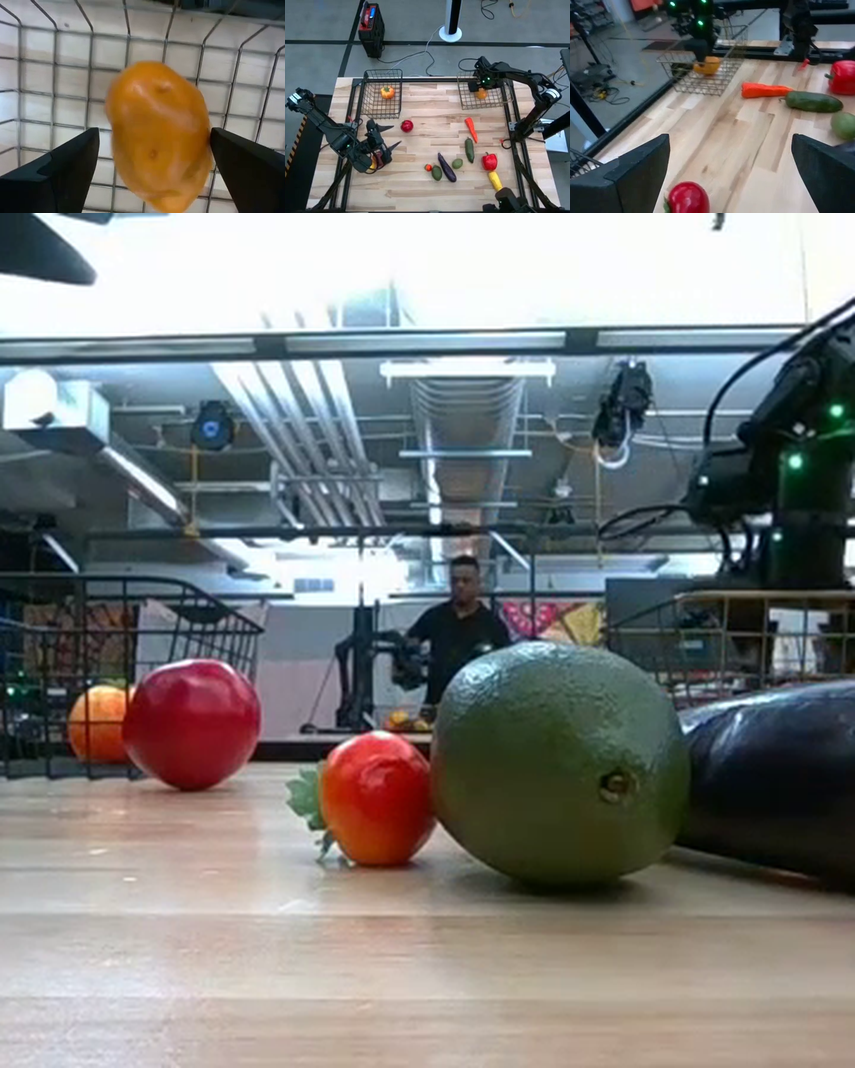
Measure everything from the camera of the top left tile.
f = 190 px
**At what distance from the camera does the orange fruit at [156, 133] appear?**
Around 104 millimetres.

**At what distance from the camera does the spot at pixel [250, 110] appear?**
Around 159 millimetres.

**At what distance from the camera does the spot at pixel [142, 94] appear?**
Around 103 millimetres.

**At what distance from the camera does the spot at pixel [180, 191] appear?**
Around 109 millimetres.

